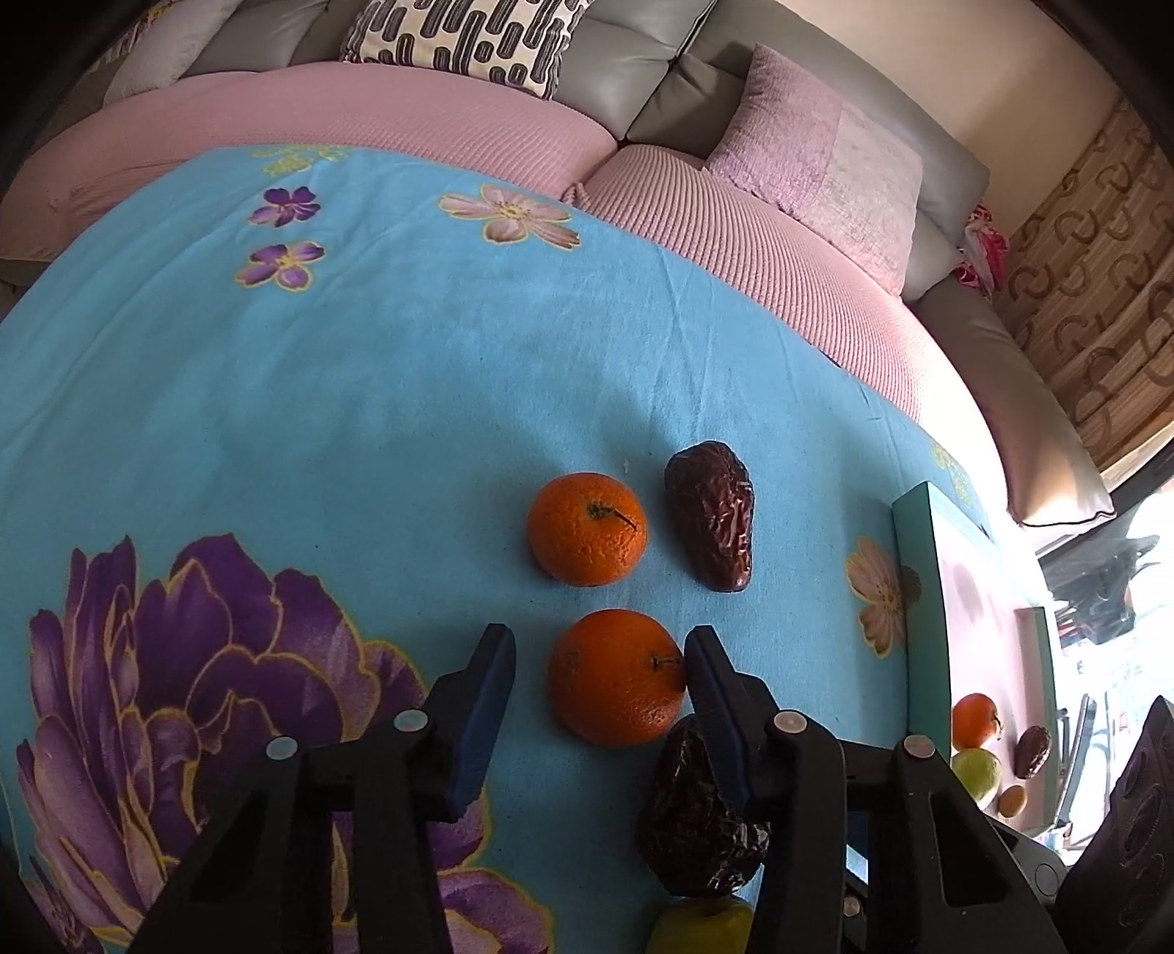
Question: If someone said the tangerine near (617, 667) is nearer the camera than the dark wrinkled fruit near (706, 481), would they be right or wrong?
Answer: right

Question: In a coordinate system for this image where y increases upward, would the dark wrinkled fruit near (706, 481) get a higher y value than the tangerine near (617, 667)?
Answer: yes

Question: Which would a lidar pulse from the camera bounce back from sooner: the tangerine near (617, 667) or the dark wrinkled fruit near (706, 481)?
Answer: the tangerine

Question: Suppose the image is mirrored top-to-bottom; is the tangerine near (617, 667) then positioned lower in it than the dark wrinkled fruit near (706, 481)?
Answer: no

